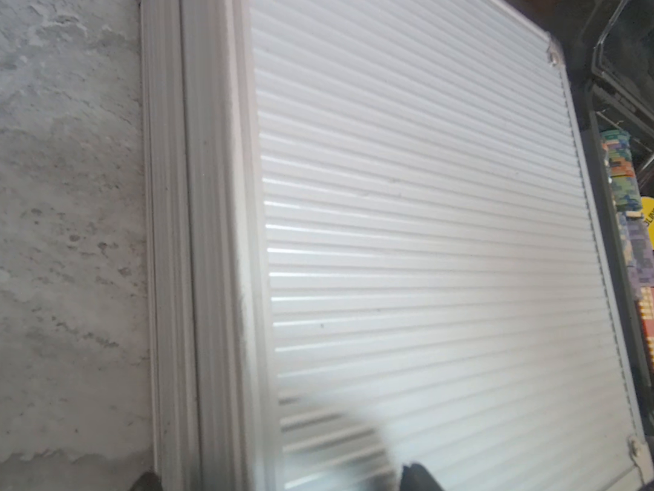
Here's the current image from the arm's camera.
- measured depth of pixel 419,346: 0.11 m
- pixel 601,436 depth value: 0.17 m
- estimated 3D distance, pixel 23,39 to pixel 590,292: 0.24 m
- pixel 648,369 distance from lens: 0.33 m
